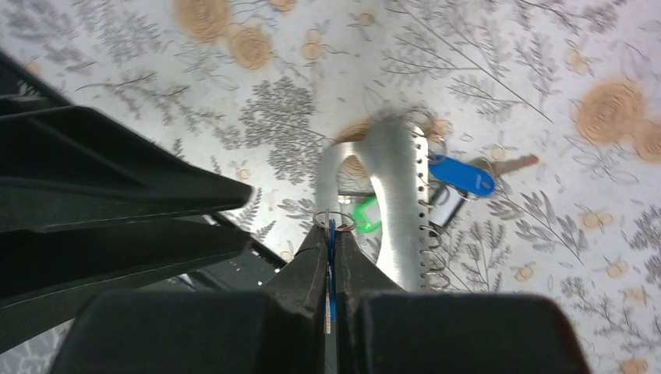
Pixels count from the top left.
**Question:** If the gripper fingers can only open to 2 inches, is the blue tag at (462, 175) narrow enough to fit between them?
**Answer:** yes

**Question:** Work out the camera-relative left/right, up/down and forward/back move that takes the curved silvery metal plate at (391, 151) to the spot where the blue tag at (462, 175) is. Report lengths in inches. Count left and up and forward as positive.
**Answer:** [-1.9, -0.7, -0.2]

